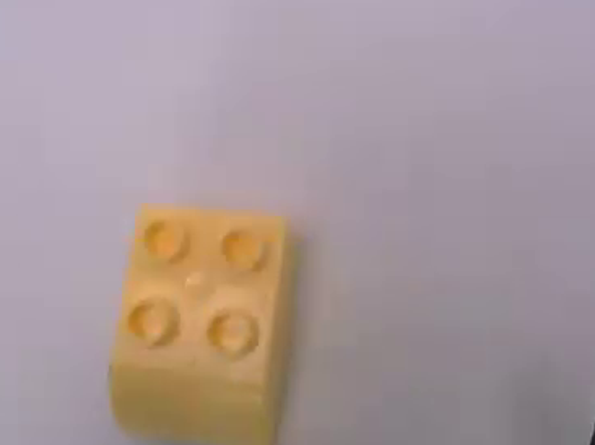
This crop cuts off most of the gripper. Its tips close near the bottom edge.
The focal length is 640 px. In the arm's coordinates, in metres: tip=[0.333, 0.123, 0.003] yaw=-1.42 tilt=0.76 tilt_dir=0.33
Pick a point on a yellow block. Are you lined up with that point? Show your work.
Yellow block: at (197, 372)
Where the gripper would land, going straight down: (319, 418)
Gap right in the image ~ -0.021 m
Gap up in the image ~ 0.009 m
Image right, in the arm's axes = (cos(yaw), sin(yaw)) = (cos(-1.42), sin(-1.42)) = (0.150, -0.989)
Image up, in the arm's axes = (-sin(yaw), cos(yaw)) = (0.989, 0.150)
Move = gap right * image right + gap up * image up = -0.021 * (0.150, -0.989) + 0.009 * (0.989, 0.150) = (0.006, 0.022) m
New position = tip + move = (0.333, 0.123) + (0.006, 0.022) = (0.339, 0.145) m
Length of the move = sqrt(0.006**2 + 0.022**2) = 0.023 m
Lined up (within 0.02 m)? 0.023 >= 0.02, so no
